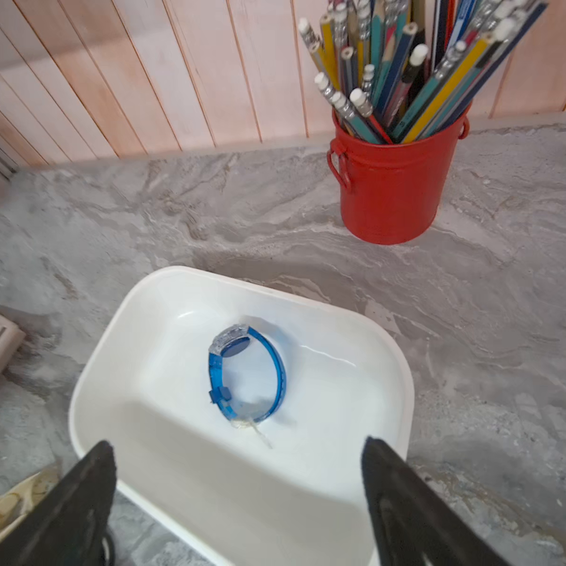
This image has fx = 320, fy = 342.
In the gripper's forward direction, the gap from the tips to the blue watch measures 17cm.
